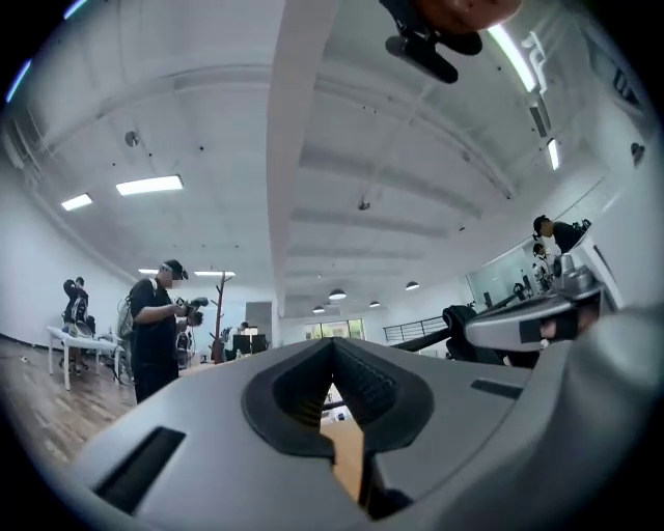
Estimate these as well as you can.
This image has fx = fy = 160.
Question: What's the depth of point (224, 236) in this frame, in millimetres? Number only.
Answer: 3877

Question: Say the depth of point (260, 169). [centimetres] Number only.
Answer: 240.2

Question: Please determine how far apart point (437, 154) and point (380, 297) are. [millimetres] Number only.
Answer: 7469

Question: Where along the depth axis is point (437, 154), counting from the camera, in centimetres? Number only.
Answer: 228.4

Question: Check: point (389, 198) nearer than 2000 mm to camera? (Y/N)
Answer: N

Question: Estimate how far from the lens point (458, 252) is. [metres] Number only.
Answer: 5.449

